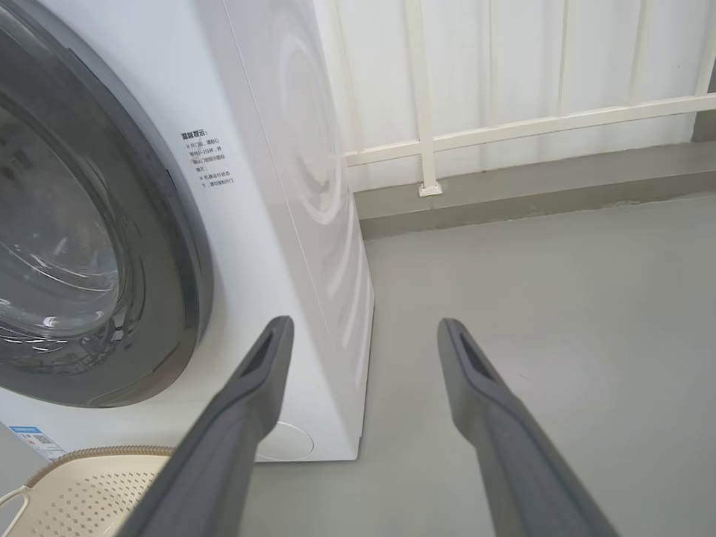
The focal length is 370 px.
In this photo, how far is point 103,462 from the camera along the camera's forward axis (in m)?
0.49

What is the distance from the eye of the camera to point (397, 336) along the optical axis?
0.73 meters

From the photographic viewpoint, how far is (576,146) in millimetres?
1080

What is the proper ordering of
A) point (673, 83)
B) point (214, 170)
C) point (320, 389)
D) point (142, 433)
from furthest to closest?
1. point (673, 83)
2. point (142, 433)
3. point (320, 389)
4. point (214, 170)

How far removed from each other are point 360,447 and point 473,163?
90.2cm

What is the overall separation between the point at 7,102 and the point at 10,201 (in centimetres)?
14.9

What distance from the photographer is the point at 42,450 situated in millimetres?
604

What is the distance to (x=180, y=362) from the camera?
37.3 centimetres

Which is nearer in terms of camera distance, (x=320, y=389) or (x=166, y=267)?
(x=166, y=267)

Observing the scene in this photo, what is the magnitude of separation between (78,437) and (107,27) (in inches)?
23.44

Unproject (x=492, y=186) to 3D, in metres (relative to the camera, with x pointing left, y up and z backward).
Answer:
(-0.391, 0.240, -1.060)

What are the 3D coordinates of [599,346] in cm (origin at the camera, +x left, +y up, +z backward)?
(-40.7, -13.1, -61.5)

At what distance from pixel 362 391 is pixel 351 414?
3.07 inches

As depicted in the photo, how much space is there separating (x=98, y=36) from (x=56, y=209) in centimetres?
21.2

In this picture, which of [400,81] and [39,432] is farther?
[400,81]

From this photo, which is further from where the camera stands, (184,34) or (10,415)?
(10,415)

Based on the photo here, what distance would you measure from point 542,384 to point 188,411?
0.53 m

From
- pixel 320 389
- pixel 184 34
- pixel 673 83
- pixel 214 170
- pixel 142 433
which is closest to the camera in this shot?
pixel 184 34

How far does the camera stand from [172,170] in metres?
0.29

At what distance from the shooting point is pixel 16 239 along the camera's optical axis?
15.85 inches

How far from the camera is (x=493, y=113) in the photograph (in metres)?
1.01

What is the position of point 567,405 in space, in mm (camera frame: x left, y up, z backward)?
(-310, -202, -538)

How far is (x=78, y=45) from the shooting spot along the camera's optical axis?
0.25 m
